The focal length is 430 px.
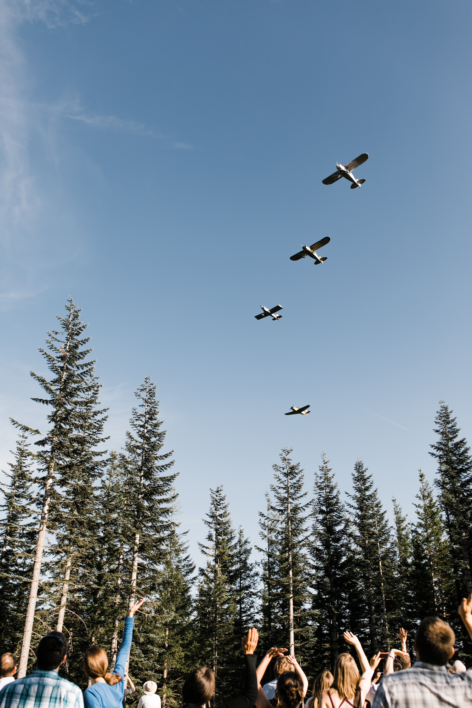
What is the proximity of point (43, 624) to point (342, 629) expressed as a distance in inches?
863

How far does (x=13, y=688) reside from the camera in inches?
121

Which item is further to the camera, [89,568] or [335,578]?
[335,578]

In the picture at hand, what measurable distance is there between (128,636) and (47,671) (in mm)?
2298

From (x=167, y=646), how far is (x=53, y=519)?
18.7m

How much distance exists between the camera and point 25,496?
19.6 meters

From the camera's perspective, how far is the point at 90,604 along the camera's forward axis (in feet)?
91.5

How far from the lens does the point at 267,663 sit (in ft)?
13.6

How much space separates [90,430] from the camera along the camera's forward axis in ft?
87.1

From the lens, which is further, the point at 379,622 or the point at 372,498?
the point at 372,498

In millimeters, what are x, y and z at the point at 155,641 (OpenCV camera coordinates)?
(-4732, 16938, 25297)

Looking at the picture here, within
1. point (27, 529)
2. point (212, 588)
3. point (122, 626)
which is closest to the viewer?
point (27, 529)

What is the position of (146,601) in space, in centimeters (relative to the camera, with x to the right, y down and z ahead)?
(-469, 1303, 2258)

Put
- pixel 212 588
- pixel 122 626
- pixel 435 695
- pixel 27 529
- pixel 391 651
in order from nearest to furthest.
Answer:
pixel 435 695
pixel 391 651
pixel 27 529
pixel 122 626
pixel 212 588

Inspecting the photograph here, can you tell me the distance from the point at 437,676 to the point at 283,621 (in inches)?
1180

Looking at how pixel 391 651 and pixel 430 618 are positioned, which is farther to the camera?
pixel 391 651

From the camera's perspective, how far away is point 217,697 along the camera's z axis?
2945cm

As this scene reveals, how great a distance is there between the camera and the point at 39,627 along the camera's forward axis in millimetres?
19422

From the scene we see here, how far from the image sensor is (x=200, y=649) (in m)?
33.9

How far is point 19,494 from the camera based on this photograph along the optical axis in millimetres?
29594

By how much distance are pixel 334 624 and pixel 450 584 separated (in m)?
8.65

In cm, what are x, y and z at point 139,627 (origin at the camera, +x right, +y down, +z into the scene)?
(-521, 1480, 2325)

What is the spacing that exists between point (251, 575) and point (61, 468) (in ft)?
82.3
